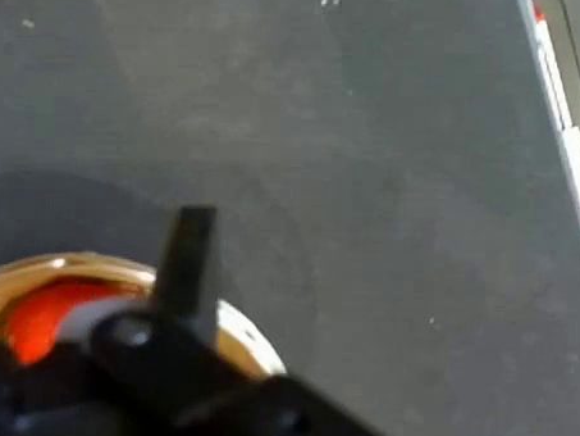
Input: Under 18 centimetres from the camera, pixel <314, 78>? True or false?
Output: false
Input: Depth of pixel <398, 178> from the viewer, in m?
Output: 0.350
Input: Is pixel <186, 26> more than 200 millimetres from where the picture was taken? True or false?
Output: true
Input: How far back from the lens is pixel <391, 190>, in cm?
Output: 35.3
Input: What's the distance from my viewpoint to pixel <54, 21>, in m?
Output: 0.330
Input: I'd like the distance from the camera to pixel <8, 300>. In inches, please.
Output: 13.9
